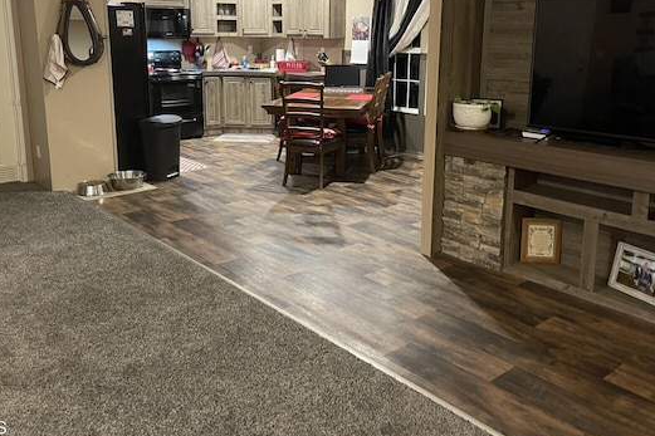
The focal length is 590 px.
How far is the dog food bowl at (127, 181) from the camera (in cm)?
555.5
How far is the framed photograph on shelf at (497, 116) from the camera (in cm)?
379.7
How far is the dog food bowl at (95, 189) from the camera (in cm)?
539.5
